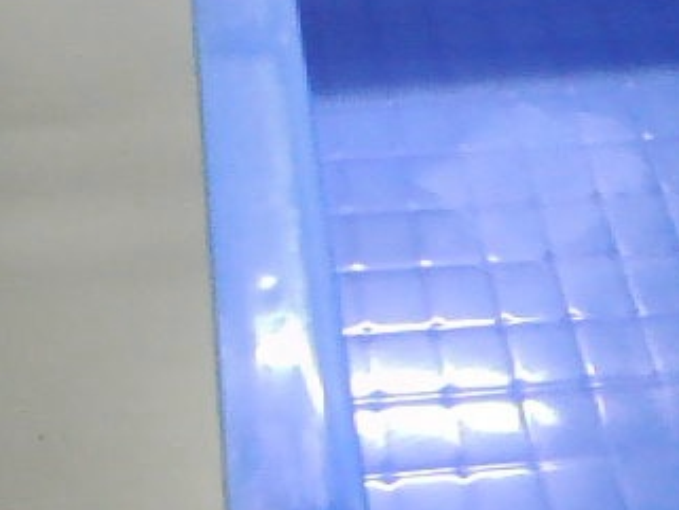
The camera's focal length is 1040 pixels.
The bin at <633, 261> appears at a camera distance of 0.304m.
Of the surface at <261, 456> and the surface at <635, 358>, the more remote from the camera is the surface at <635, 358>.
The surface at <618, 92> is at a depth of 0.340m.
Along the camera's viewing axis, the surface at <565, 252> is 0.305m out.
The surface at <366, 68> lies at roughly 0.347m from the camera.
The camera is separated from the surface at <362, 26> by 0.354m.
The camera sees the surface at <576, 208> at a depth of 0.313m.
